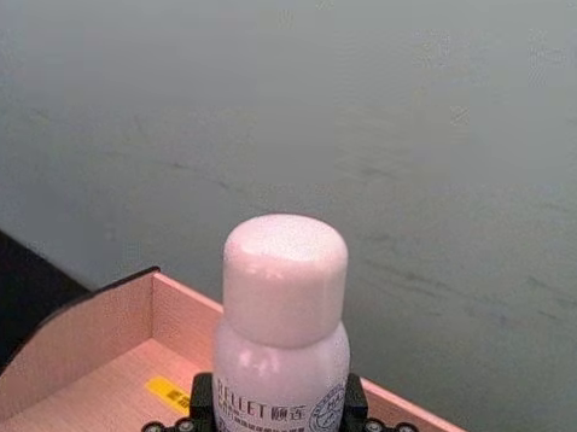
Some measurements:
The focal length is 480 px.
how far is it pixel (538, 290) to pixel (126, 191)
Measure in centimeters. 35.4 cm
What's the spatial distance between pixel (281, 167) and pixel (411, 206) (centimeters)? 9.7 cm
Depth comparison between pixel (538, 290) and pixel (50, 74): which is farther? pixel (50, 74)
